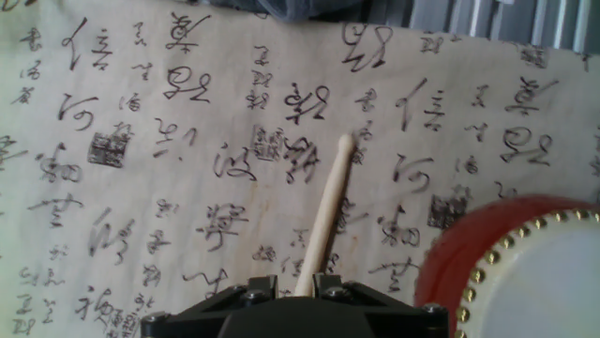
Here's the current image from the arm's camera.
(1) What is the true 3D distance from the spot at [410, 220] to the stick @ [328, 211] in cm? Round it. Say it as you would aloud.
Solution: Seven centimetres.
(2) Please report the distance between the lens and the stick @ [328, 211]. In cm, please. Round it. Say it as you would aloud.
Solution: Thirty-seven centimetres.
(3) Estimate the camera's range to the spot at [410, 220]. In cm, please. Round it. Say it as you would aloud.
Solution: Thirty-eight centimetres.
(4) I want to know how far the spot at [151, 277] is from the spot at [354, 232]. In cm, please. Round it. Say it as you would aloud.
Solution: Eighteen centimetres.
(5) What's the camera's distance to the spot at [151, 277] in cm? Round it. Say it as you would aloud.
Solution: Thirty-seven centimetres.
